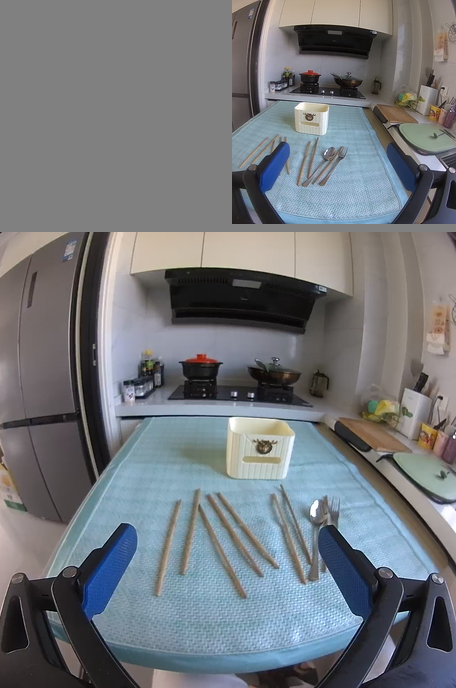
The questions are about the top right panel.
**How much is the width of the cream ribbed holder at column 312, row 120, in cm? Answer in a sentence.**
Measured across, the cream ribbed holder at column 312, row 120 comes to 15.9 cm.

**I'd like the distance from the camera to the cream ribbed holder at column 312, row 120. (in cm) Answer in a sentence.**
From the lens, the cream ribbed holder at column 312, row 120 is about 53.3 cm away.

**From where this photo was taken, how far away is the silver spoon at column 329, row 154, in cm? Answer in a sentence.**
Along the camera's viewing axis, the silver spoon at column 329, row 154 is 41.4 cm out.

